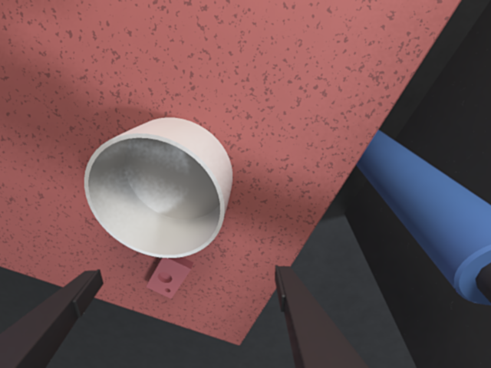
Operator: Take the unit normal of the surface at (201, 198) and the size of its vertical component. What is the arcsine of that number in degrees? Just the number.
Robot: 90
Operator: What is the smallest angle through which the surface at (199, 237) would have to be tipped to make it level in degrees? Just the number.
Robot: 89
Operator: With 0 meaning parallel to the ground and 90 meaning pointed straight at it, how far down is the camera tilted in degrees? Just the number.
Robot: 63
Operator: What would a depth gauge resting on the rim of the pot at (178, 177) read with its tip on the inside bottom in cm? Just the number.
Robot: 5.6
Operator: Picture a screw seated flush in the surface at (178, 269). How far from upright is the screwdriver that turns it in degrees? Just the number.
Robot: 0
